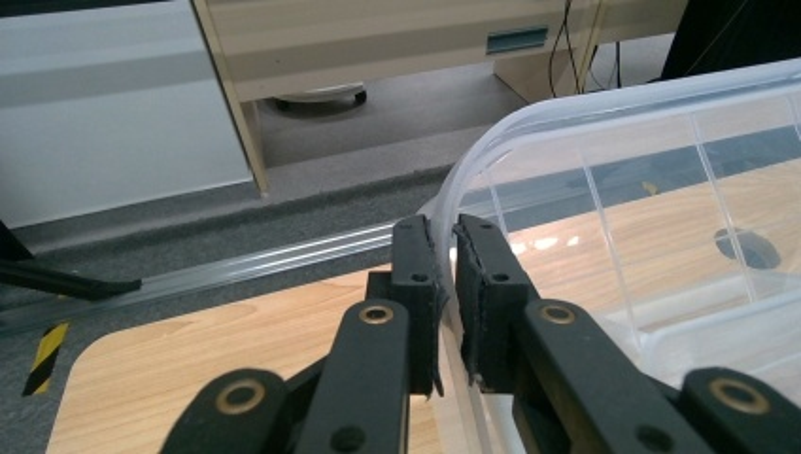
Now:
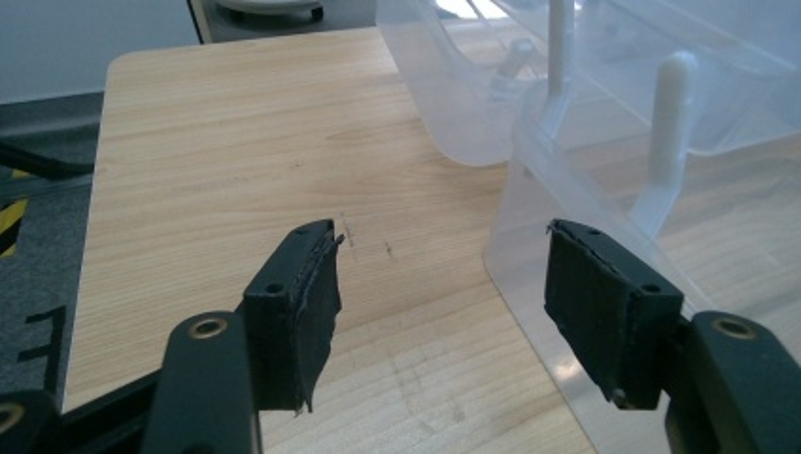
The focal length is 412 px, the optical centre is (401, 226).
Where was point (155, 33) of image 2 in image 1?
[199, 144]
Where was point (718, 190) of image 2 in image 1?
out of view
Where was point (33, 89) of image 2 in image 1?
[86, 203]
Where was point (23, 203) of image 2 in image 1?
[64, 327]
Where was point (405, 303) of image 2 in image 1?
out of view
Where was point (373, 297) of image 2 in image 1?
out of view
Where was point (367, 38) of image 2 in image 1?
hidden
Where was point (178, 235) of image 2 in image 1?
out of view
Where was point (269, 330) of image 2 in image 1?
on the gripper
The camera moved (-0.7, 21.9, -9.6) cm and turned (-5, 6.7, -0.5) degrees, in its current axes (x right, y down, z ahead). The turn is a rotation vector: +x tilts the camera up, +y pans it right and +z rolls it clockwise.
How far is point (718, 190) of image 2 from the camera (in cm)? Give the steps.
Match in image 1: out of view, so can't triangulate
Depth by eye ≈ 30.9 cm
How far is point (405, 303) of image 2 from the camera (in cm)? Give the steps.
Match in image 1: out of view, so can't triangulate
Depth by eye ≈ 22.9 cm
